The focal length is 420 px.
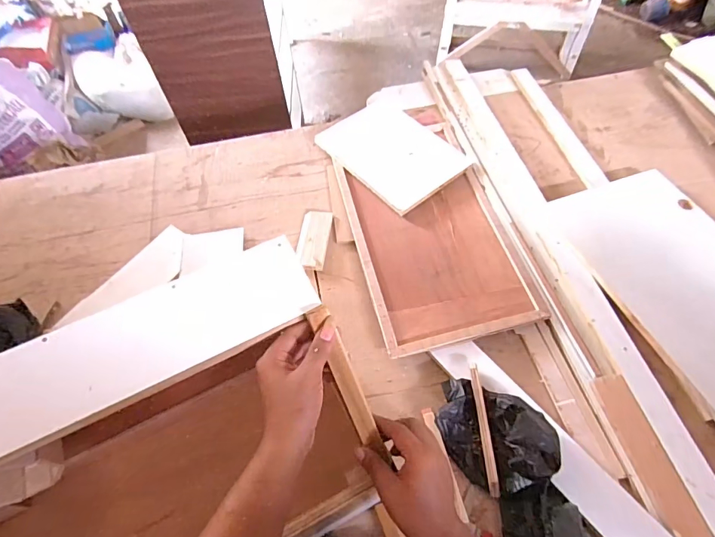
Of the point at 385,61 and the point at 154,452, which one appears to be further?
the point at 385,61

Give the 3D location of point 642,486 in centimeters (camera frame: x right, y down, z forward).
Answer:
(45.1, 34.4, 66.6)

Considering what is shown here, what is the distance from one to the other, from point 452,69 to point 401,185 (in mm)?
449

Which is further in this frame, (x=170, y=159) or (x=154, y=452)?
(x=170, y=159)

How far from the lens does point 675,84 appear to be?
1097 millimetres

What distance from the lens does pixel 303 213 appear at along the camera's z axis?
101.4 cm

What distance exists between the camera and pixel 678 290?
3.065 feet

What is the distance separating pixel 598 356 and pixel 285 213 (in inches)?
28.57

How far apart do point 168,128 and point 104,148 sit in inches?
13.38

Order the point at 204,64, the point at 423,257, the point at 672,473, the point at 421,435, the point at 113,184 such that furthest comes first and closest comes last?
the point at 204,64, the point at 113,184, the point at 423,257, the point at 672,473, the point at 421,435

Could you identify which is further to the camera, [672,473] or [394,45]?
[394,45]

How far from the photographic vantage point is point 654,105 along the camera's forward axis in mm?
1126

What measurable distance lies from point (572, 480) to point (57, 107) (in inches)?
92.05

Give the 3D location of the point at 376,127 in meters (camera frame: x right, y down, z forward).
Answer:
(0.050, -0.367, 1.100)

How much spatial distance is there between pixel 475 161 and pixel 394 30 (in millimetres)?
1830

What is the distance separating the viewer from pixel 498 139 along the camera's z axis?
1.081m

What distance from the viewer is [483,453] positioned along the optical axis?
0.699m

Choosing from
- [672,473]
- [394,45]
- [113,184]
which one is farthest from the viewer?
[394,45]

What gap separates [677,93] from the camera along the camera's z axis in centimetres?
109.5

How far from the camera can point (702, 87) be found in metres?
1.062

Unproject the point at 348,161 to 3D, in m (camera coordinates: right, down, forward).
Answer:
(-0.022, -0.269, 1.055)

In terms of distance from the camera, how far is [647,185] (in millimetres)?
962

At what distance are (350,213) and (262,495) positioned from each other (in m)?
0.696
